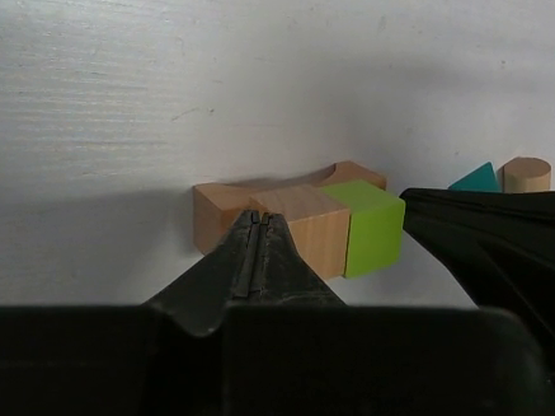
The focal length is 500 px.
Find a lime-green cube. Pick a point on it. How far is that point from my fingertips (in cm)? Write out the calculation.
Where the fingertips would meet: at (262, 223), depth ~ 14.9 cm
Lime-green cube: at (379, 213), depth ~ 17.1 cm
Ahead = object depth - fingertip depth = 17.1 - 14.9 = 2.2 cm
Right of the fingertips ~ 3.9 cm
Down from the fingertips ~ -0.1 cm
Total distance = sqrt(ahead**2 + right**2 + down**2) = sqrt(2.2**2 + 3.9**2 + (-0.1)**2) = 4.5 cm
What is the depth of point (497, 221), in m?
0.16
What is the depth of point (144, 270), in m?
0.18
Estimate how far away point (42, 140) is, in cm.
15.3
